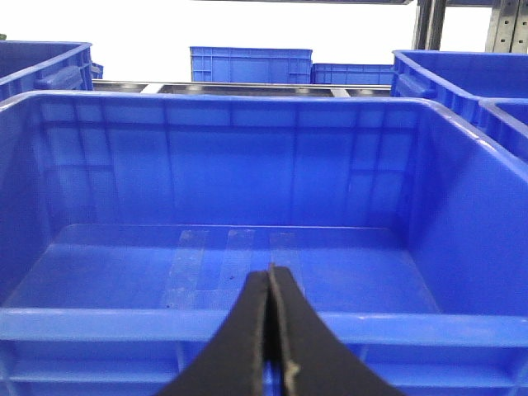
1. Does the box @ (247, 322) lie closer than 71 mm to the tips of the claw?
yes
